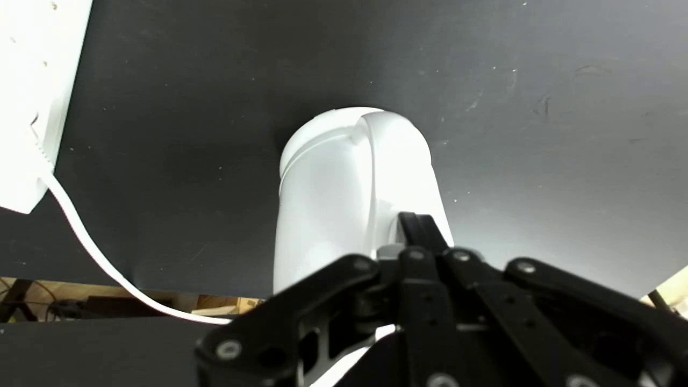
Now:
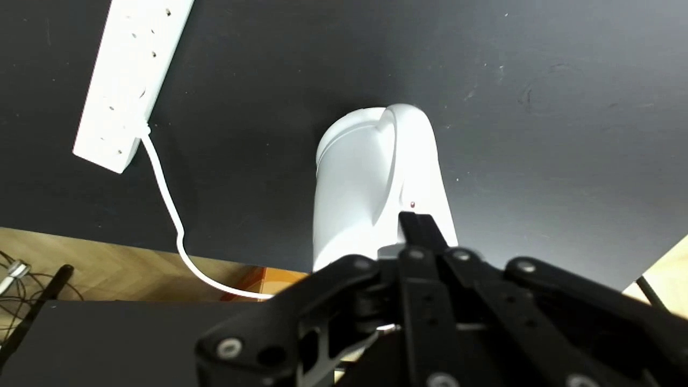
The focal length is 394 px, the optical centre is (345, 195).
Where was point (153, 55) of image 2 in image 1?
[44, 64]
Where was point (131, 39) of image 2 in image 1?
[10, 45]
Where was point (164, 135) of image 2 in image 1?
[84, 161]
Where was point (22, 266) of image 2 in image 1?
out of view
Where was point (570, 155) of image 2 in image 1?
[589, 170]
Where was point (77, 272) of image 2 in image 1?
hidden
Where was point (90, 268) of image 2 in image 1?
hidden
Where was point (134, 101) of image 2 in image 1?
[24, 130]
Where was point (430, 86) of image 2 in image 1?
[424, 95]
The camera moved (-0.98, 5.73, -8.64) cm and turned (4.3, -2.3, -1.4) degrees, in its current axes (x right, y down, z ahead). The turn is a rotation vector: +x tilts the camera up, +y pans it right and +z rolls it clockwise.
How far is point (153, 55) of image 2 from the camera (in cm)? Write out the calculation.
In image 1: (44, 64)
Lens distortion: small
Corrected for the turn = (44, 64) rotated by (-4.3, 2.3, 1.4) degrees = (77, 93)
Disparity in x = 77 - 153 = -76 px
Pixels from centre = 77 - 345 = -268 px
Depth = (focal length · move right - pixels from centre · move ahead) / disparity = (394 · (-0.98) - (-268) · (-8.64)) / (-76) = (-386.12 - 2315.52) / (-76) = -2701.64 / (-76) = 35.5 cm
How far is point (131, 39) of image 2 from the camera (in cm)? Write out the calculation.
In image 1: (10, 45)
Lens distortion: small
Corrected for the turn = (10, 45) rotated by (-4.3, 2.3, 1.4) degrees = (47, 75)
Disparity in x = 47 - 131 = -84 px
Pixels from centre = 47 - 345 = -298 px
Depth = (focal length · move right - pixels from centre · move ahead) / disparity = (394 · (-0.98) - (-298) · (-8.64)) / (-84) = (-386.12 - 2574.72) / (-84) = -2960.84 / (-84) = 35.2 cm
